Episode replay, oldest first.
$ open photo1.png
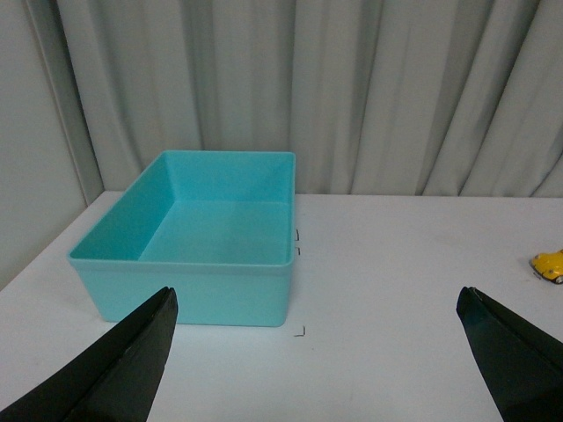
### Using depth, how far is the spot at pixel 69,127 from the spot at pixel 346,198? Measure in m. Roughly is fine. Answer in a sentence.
I get 0.51 metres.

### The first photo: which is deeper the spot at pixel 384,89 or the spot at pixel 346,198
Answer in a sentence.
I'd go with the spot at pixel 346,198.

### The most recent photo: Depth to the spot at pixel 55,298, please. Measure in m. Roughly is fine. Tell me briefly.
About 0.45 metres from the camera.

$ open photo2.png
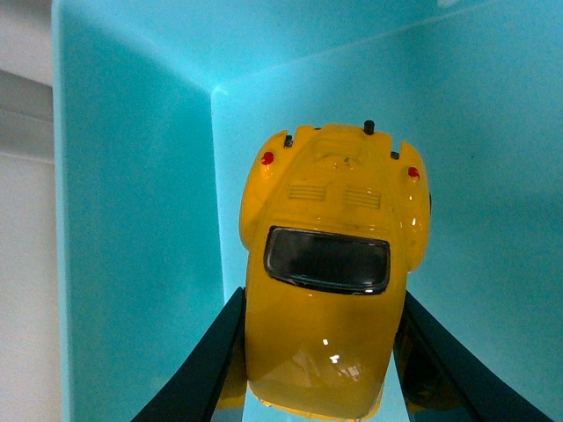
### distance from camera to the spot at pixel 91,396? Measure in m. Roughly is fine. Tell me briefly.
0.13 metres or so.

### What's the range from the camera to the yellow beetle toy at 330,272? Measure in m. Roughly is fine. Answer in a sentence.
It's 0.07 metres away.

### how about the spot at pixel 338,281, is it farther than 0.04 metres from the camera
Yes.

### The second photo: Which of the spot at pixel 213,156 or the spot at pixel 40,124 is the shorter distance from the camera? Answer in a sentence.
The spot at pixel 213,156 is in front.

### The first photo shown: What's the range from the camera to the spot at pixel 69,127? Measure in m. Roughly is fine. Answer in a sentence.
I'd estimate 0.58 metres.

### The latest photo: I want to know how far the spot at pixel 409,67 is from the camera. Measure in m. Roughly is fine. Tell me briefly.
Roughly 0.19 metres.

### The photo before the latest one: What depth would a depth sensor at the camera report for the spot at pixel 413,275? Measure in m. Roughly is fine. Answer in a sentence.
It's 0.50 metres away.

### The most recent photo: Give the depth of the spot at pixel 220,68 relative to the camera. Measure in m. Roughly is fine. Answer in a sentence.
The depth is 0.21 metres.

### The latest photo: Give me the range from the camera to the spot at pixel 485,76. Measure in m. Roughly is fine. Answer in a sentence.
The depth is 0.17 metres.

